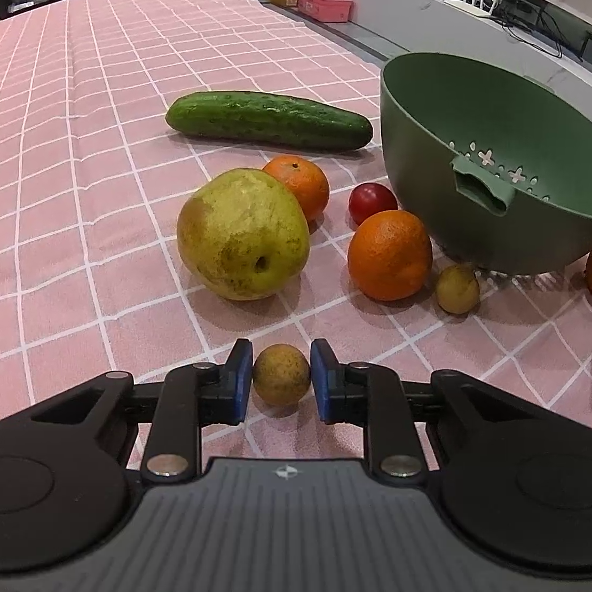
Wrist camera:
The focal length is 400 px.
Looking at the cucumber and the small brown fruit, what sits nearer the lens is the small brown fruit.
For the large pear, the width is 5.9 cm.
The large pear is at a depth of 16.5 cm.
